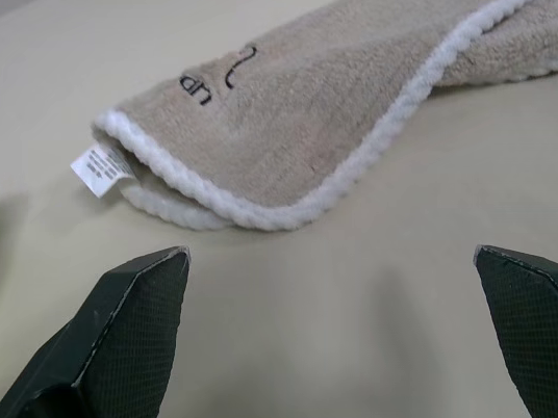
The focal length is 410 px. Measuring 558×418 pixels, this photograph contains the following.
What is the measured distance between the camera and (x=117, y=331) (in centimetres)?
6.5

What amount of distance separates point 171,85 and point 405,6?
5.25 inches

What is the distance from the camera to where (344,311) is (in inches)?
5.57

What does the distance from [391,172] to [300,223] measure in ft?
0.147

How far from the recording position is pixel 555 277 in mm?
72

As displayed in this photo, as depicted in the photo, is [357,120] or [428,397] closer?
[428,397]

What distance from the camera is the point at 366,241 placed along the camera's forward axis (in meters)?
0.157

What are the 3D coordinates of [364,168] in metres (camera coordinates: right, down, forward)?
(0.037, -0.017, 0.176)

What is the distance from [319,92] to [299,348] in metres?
0.116

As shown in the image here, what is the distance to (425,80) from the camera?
0.603 feet

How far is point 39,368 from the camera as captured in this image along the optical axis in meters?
0.058

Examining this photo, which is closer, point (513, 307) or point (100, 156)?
point (513, 307)

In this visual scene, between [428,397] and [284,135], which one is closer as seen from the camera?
[428,397]

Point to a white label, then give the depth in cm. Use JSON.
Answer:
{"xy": [102, 166], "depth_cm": 19.0}

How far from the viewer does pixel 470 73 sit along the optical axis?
0.189 meters

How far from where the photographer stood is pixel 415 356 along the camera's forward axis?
12.6 cm

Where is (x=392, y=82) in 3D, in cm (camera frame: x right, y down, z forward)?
(5.1, -5.7, 18.5)

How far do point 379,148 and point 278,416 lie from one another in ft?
0.379
